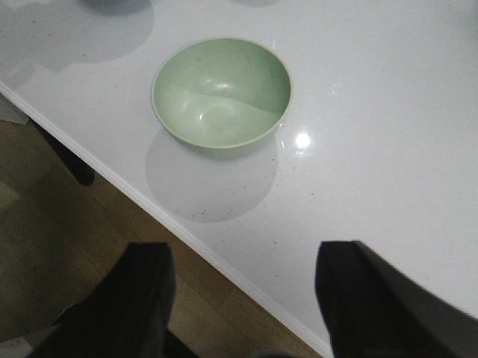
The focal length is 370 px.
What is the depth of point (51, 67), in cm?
43.9
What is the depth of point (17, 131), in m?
1.377
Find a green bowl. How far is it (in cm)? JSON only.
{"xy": [221, 92], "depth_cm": 40.3}
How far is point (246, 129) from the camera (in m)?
0.387
